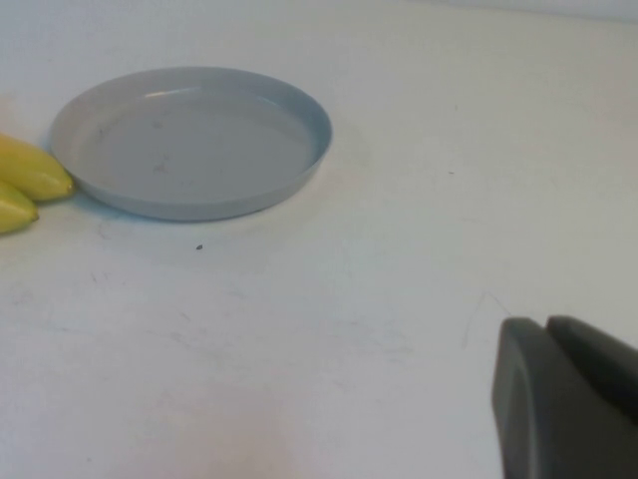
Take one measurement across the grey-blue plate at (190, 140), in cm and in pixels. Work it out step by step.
True size ≈ 19.7 cm
Edges: (48, 144), (330, 144)
Size in pixels = 330 − 48 = 282 px
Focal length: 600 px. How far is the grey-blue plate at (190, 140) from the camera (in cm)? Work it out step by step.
Distance = focal length × true size ÷ size in pixels = 600 × 19.7 ÷ 282 = 41.9 cm
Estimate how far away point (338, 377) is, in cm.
30.3
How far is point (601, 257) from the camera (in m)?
0.388
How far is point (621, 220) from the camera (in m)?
0.422
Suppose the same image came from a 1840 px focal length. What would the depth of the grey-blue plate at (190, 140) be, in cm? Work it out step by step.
Distance = focal length × true size ÷ size in pixels = 1840 × 19.7 ÷ 282 = 128.5 cm
